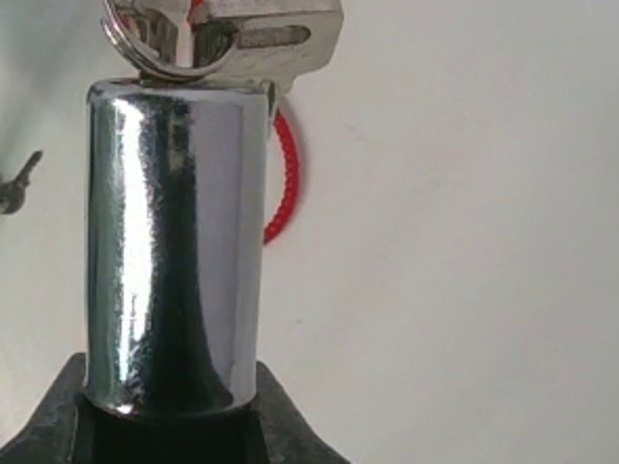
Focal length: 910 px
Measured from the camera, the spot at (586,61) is 341 mm away.
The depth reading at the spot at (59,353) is 368 mm.
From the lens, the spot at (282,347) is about 344 mm away.
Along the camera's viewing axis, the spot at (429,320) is 332 mm out.
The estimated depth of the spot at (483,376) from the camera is 322 mm.
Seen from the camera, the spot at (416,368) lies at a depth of 329 mm.
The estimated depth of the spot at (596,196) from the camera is 328 mm.
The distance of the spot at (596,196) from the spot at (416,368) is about 85 mm.
